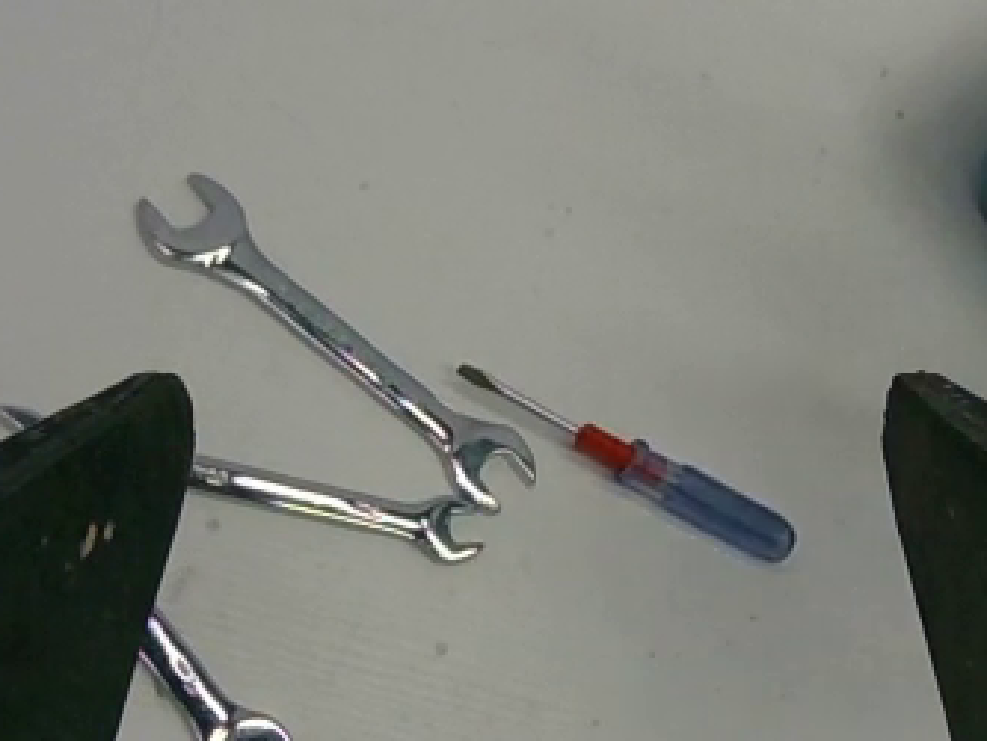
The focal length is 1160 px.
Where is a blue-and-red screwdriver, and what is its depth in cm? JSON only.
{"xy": [668, 484], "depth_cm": 47.2}
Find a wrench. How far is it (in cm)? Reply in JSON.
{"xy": [220, 247], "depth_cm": 44.1}
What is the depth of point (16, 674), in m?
0.105
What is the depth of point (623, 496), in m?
0.470
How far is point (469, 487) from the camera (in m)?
0.441
